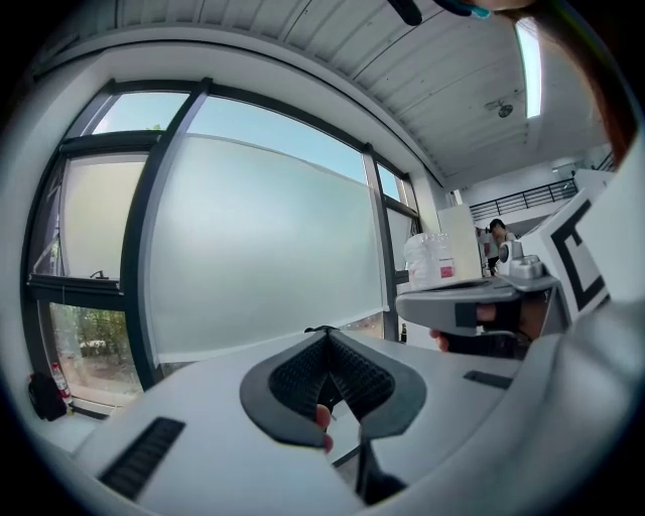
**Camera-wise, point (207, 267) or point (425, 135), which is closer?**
Point (207, 267)

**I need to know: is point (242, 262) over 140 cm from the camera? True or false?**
False

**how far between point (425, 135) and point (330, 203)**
~207.0 cm

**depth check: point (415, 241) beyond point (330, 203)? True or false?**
False

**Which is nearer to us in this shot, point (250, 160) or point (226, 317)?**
Point (226, 317)

